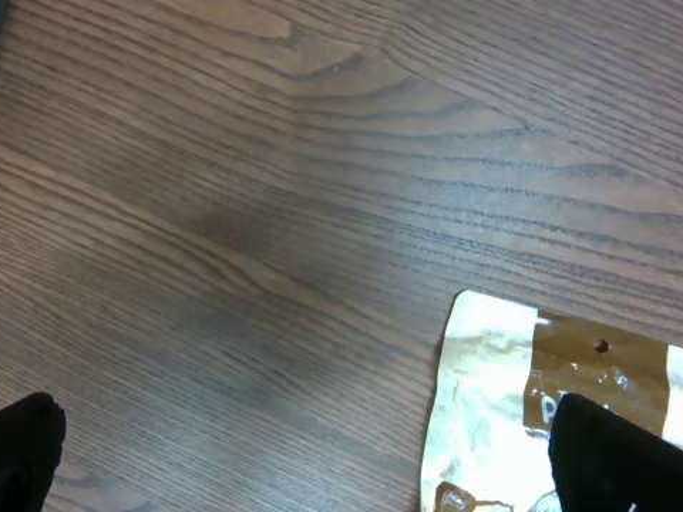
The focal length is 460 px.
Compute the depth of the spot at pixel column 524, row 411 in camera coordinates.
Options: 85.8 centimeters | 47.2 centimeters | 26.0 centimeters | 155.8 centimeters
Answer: 26.0 centimeters
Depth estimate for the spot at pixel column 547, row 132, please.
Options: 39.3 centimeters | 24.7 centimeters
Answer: 24.7 centimeters
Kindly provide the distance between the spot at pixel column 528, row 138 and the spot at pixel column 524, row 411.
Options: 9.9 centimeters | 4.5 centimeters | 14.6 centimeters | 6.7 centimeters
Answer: 14.6 centimeters
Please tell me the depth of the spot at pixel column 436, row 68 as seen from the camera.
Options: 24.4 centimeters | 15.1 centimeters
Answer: 24.4 centimeters
